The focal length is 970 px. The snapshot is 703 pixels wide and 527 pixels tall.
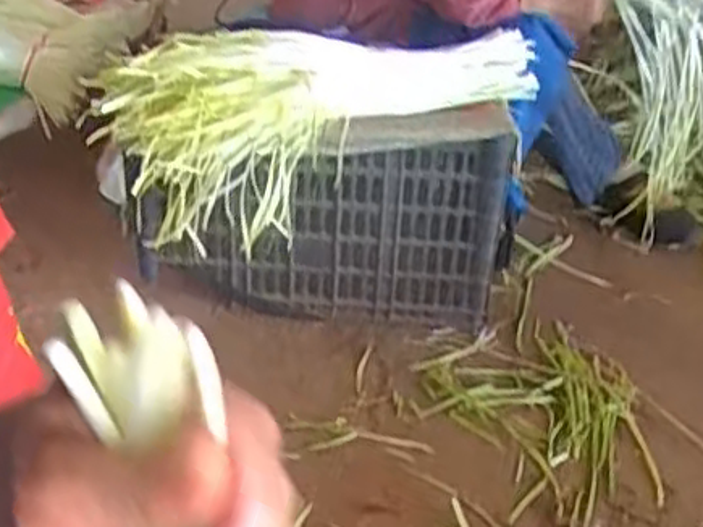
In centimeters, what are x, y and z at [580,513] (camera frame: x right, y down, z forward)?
(25.1, 27.4, 107.0)

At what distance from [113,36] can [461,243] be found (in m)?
0.751

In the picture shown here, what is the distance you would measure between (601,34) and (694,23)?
200 mm

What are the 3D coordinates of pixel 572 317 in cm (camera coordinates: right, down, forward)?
(33.6, 8.2, 148.5)

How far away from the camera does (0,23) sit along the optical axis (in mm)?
1627

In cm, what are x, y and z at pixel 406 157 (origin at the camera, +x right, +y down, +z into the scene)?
(7.0, -13.5, 123.9)

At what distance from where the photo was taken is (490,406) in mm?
1214

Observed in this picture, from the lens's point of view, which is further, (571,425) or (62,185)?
(62,185)

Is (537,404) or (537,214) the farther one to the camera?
(537,214)

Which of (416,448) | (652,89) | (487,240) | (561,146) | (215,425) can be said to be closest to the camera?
(215,425)

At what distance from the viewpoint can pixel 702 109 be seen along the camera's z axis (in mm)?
1825

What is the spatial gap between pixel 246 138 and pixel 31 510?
0.944 metres

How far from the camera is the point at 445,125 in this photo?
4.048ft

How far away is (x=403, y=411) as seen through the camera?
1207mm

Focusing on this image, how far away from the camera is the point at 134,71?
3.994 feet

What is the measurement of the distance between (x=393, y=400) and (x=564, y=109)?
1.798 ft

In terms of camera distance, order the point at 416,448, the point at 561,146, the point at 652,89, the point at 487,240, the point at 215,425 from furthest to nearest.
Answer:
the point at 652,89 → the point at 561,146 → the point at 487,240 → the point at 416,448 → the point at 215,425

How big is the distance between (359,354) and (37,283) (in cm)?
50.7

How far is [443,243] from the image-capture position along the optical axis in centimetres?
130.4

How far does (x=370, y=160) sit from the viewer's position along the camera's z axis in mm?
1243

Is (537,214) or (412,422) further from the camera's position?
(537,214)

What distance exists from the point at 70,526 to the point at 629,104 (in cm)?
161.4

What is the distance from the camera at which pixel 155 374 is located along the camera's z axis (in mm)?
248
